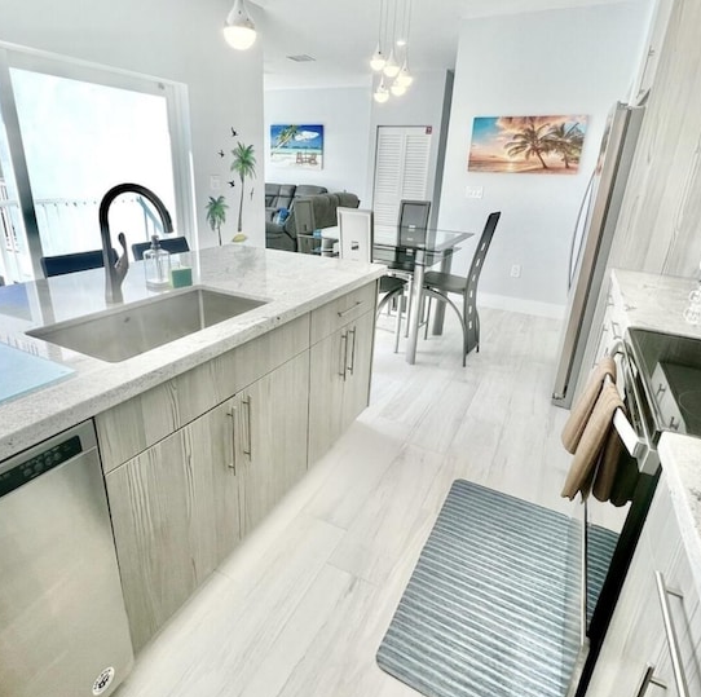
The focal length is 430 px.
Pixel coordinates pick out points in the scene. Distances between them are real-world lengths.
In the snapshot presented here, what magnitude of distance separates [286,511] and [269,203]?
23.7 feet

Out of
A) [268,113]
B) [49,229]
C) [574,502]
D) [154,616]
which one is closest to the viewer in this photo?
[154,616]

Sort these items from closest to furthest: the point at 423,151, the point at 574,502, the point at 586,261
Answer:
1. the point at 574,502
2. the point at 586,261
3. the point at 423,151

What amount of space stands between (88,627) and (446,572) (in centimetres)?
115

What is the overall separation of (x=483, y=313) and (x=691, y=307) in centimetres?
269

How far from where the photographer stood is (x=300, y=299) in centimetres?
151

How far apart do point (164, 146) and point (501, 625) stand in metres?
3.99

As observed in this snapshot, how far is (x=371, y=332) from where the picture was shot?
2.25 m

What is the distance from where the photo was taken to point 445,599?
152cm

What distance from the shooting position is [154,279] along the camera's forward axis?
1649mm

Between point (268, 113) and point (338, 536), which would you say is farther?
point (268, 113)

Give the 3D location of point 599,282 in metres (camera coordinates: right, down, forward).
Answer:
(1.43, -0.39, 2.50)

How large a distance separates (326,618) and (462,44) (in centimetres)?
463

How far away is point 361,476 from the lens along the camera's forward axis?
6.81ft

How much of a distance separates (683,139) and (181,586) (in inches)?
113

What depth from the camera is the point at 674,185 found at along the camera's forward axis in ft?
7.15

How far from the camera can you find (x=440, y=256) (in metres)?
3.24

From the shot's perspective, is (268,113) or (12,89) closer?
(12,89)

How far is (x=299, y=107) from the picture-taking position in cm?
780

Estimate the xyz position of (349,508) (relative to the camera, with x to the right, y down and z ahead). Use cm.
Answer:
(-1, 68, 187)

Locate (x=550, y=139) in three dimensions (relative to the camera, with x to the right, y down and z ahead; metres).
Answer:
(1.81, -1.92, 3.87)

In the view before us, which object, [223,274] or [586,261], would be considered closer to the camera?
[223,274]

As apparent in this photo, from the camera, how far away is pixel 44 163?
113 inches
